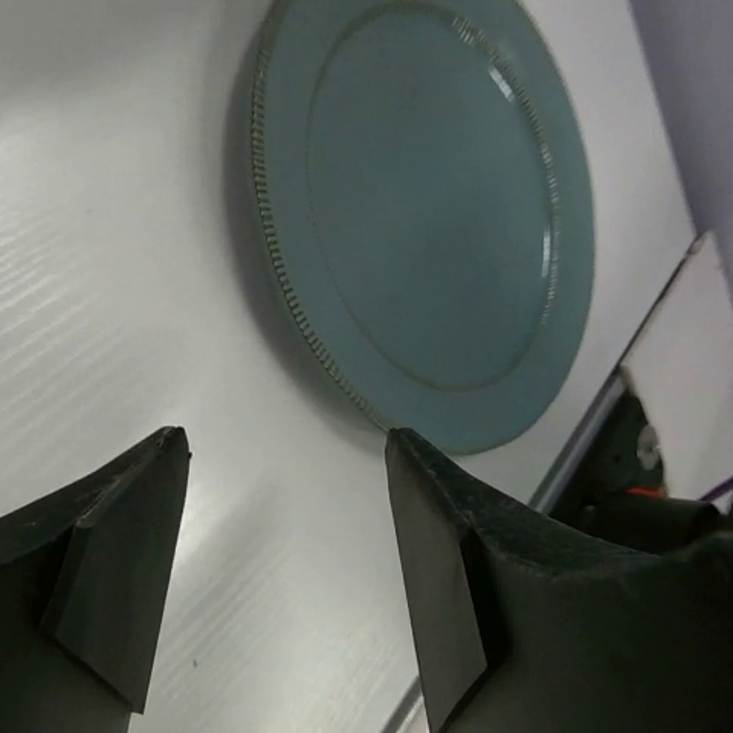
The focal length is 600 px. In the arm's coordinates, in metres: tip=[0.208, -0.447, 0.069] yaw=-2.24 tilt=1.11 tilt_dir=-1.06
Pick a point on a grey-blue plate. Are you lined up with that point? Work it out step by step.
Grey-blue plate: pixel (426, 199)
Where the gripper would land, going straight down: (186, 437)
Error right in the picture ≈ 0.106 m
Error up in the picture ≈ 0.101 m
Picture right, in the arm's axes = (cos(yaw), sin(yaw)) = (cos(-2.24), sin(-2.24)) = (-0.620, -0.784)
Picture up, in the arm's axes = (-sin(yaw), cos(yaw)) = (0.784, -0.620)
Move = error right × picture right + error up × picture up = 0.106 × (-0.620, -0.784) + 0.101 × (0.784, -0.620) = (0.013, -0.146) m
New position = tip + move = (0.208, -0.447) + (0.013, -0.146) = (0.221, -0.593) m
Distance to move = √(0.013² + (-0.146)²) = 0.147 m
Lined up (within 0.02 m)? 0.147 ≥ 0.02, so no
